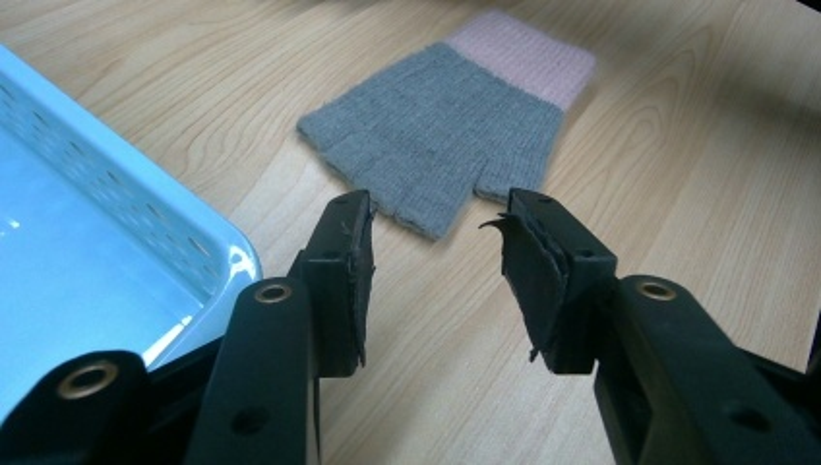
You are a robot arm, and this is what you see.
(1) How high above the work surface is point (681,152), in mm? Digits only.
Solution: 0
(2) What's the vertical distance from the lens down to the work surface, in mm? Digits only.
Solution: 168
